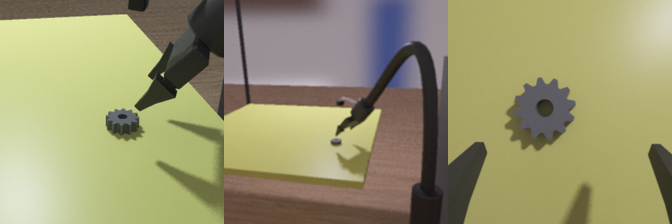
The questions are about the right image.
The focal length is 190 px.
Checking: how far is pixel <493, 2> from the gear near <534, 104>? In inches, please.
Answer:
4 inches or so.
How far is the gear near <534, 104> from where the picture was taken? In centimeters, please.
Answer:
Around 16 centimeters.
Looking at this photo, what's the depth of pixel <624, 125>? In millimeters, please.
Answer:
It's 168 millimeters away.
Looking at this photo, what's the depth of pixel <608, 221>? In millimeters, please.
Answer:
Looks like 164 millimeters.
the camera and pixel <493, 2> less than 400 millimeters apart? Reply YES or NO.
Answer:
YES
